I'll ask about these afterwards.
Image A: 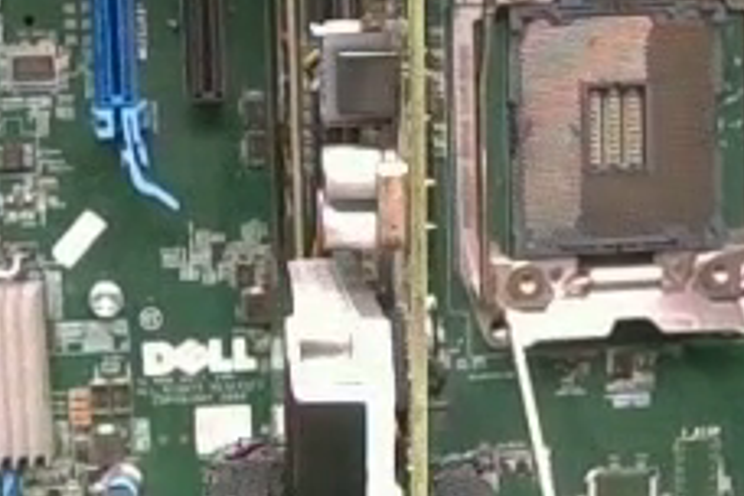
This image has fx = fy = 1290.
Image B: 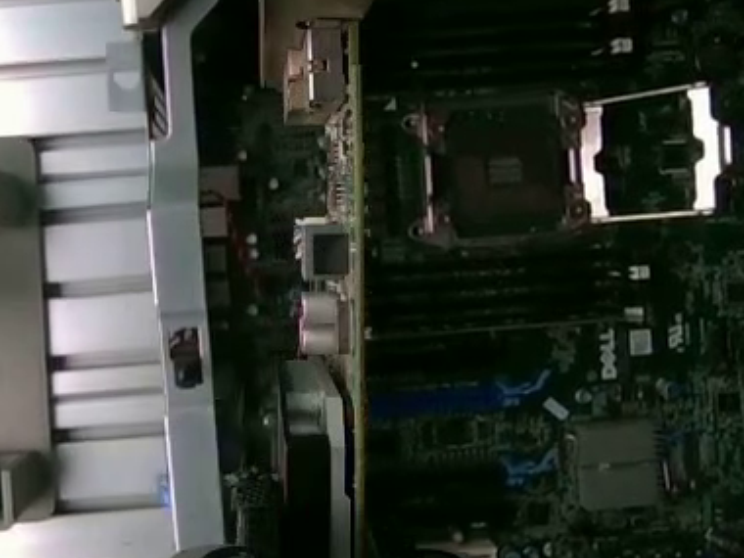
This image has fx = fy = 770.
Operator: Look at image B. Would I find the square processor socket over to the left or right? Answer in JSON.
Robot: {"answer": "right"}
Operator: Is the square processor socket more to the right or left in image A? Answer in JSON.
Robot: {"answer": "right"}
